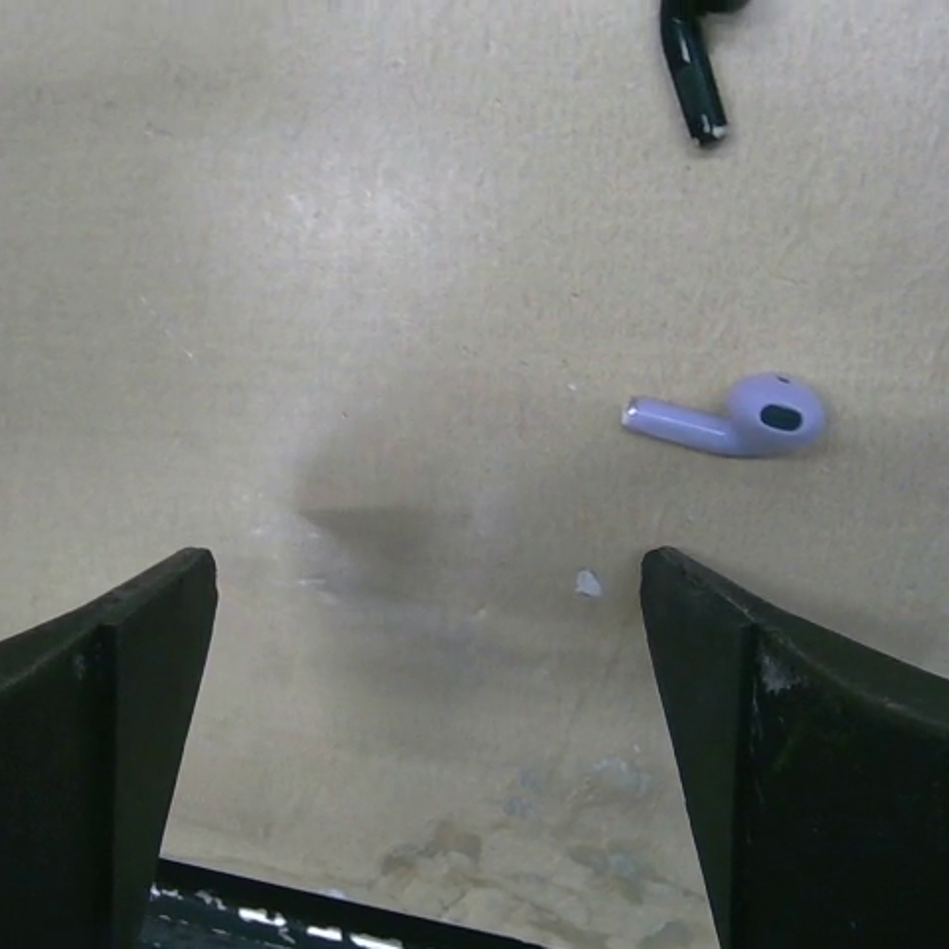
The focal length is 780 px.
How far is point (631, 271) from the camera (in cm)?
13.8
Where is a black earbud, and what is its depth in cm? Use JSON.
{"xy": [679, 30], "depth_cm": 12.1}
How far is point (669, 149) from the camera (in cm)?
13.1
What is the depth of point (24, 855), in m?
0.081
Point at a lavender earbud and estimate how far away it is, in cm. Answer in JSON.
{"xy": [774, 410], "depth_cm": 13.5}
